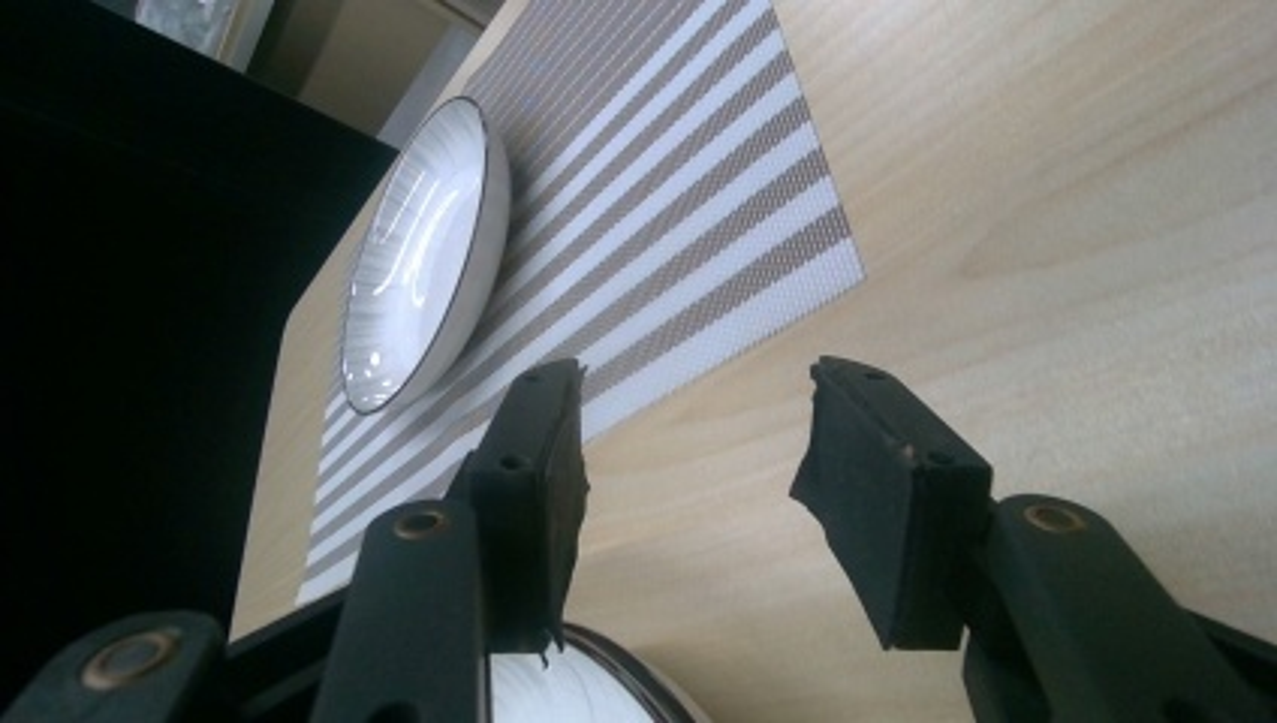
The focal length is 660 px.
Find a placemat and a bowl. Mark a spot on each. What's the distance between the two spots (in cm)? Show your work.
Placemat: pixel (679, 248), depth ≈ 23.5 cm
Bowl: pixel (423, 275), depth ≈ 39.6 cm
Difference across the image ≈ 14.5 cm
Depth difference = 39.6 − 23.5 = 16.1 cm
Total distance = √(difference across the image² + depth difference²) = √(14.5² + 16.1²) = 21.7 cm
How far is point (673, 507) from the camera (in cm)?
20.8
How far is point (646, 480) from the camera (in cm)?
22.0
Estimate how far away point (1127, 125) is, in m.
0.135
